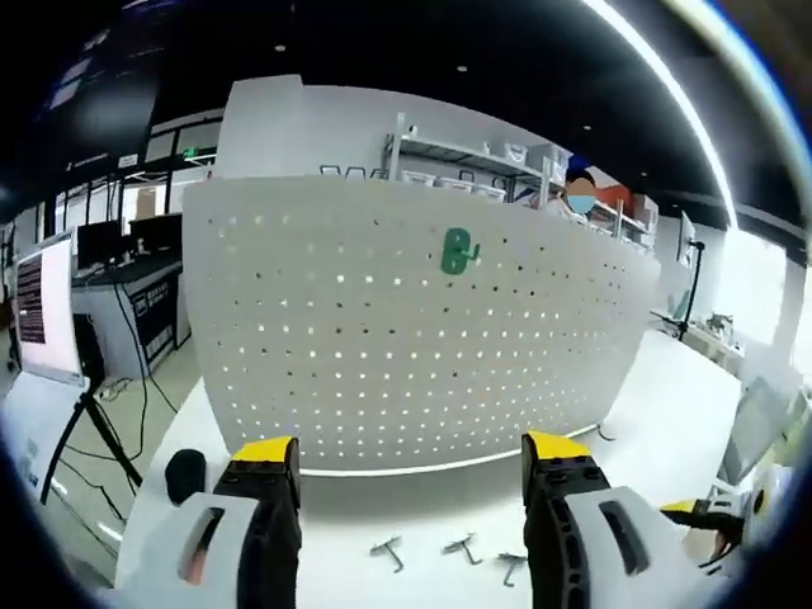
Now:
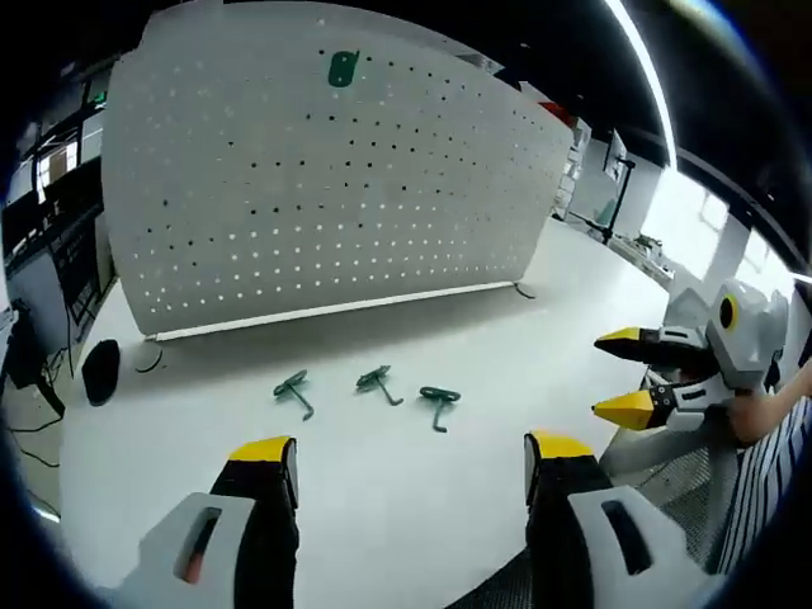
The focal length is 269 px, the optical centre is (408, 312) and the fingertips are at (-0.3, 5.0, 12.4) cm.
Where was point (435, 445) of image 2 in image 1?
[502, 596]
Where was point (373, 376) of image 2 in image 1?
[459, 543]
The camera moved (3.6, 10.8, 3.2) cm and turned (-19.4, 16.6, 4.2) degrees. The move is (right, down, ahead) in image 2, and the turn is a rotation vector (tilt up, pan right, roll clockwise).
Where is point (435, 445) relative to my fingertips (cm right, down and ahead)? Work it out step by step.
In image 1: (502, 596)
Lens distortion: too large to triangulate
Depth by eye ≈ 24.0 cm
Right of the camera ≈ 2.7 cm
Down from the camera ≈ 13.0 cm
Offset = (right, down, depth) − fingertips = (2.7, 13.0, 24.0) − (-0.3, 5.0, 12.4) = (3.0, 8.0, 11.6) cm
Between the fingers? no
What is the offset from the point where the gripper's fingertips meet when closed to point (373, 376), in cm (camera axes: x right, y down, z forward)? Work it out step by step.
In image 1: (459, 543)
Lens distortion: too large to triangulate
Depth by eye ≈ 28.2 cm
Right of the camera = (x − centre x) × depth / focal length = (373 − 408) × 28.2 / 269 = -3.7 cm
Down from the camera = (y − centre y) × depth / focal length = (376 − 312) × 28.2 / 269 = 6.7 cm
Offset = (right, down, depth) − fingertips = (-3.7, 6.7, 28.2) − (-0.3, 5.0, 12.4) = (-3.4, 1.7, 15.8) cm
Between the fingers? no
